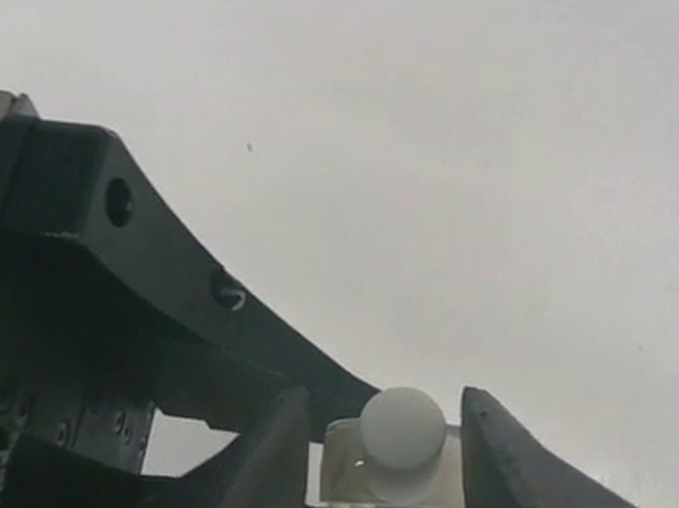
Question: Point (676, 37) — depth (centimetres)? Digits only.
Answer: 50.8

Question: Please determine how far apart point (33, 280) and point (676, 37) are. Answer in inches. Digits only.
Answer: 19.7

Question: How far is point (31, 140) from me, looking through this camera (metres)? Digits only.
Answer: 0.120

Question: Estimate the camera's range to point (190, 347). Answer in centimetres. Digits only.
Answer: 14.7

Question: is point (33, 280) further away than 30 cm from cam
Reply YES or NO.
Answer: NO.

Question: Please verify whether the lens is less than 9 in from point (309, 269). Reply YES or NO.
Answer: NO.

